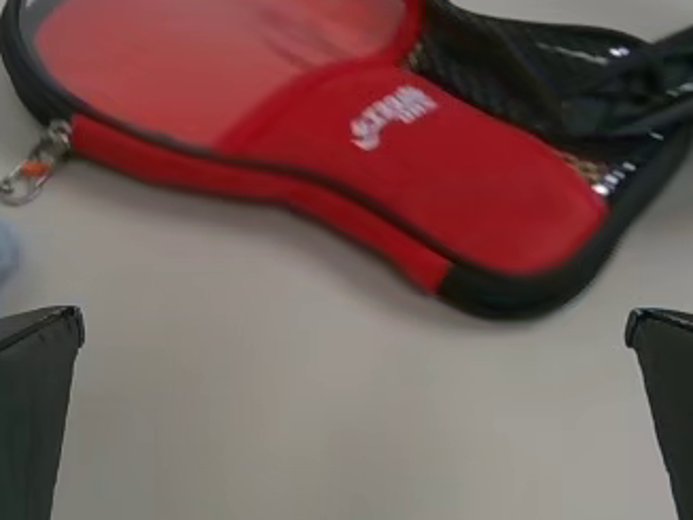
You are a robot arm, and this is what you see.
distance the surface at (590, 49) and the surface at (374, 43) About 0.084 m
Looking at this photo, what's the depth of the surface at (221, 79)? About 0.324 m
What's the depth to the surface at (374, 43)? About 0.344 m
